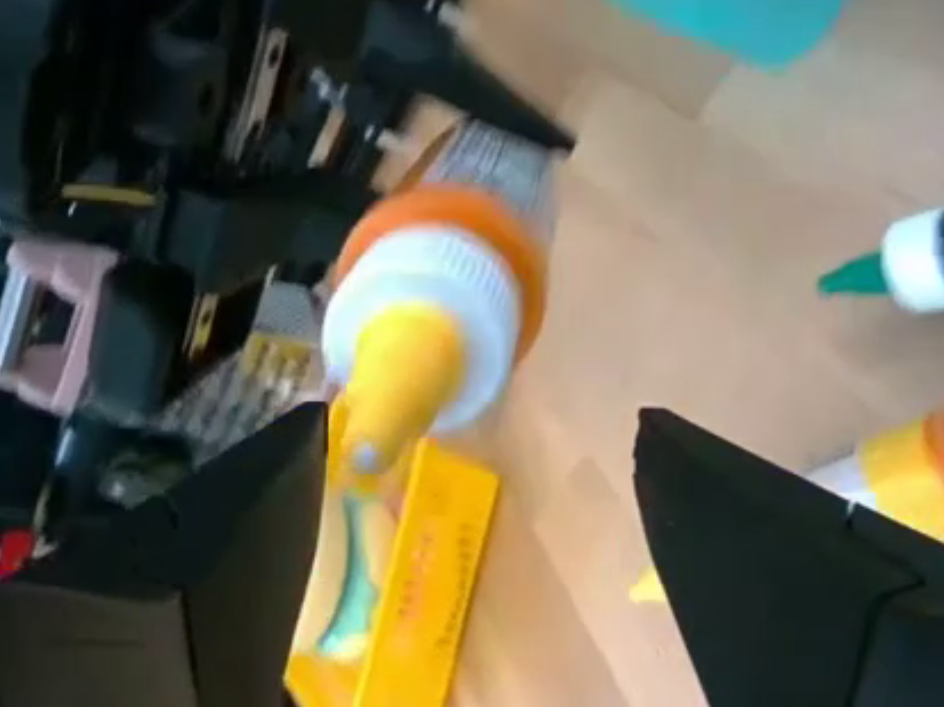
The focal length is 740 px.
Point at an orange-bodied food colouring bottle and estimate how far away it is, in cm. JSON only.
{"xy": [434, 313], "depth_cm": 9.9}
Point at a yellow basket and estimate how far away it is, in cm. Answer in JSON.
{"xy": [397, 678], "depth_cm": 34.1}
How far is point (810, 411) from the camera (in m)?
0.242
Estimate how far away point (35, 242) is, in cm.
51.4
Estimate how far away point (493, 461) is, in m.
0.381
